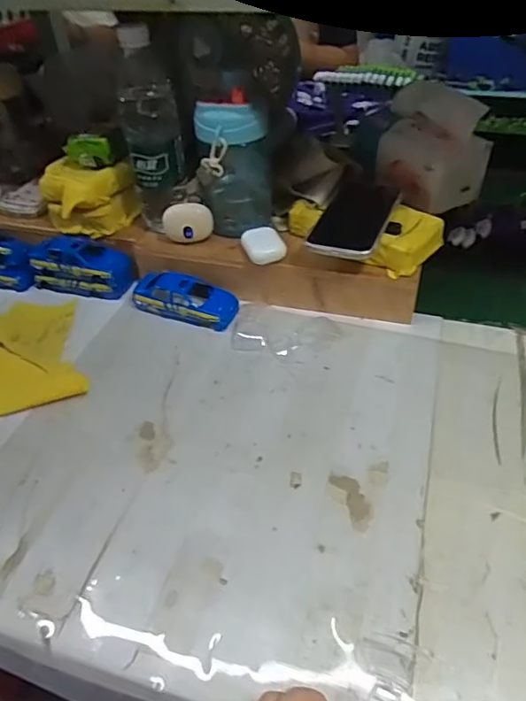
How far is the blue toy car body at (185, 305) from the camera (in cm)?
63.1
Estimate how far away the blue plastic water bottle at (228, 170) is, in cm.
61.7
